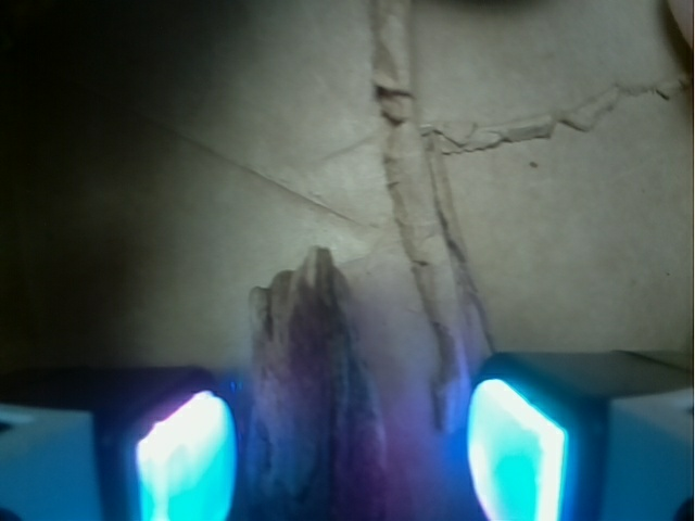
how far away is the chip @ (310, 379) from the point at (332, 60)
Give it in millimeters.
approx. 61 millimeters

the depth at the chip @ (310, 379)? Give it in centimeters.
approx. 6.5 centimeters

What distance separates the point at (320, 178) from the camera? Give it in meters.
approx. 0.069 meters

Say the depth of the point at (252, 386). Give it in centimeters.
approx. 7.0 centimeters

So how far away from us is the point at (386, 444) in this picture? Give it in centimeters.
approx. 6.5 centimeters

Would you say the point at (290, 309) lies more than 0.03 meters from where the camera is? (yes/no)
yes

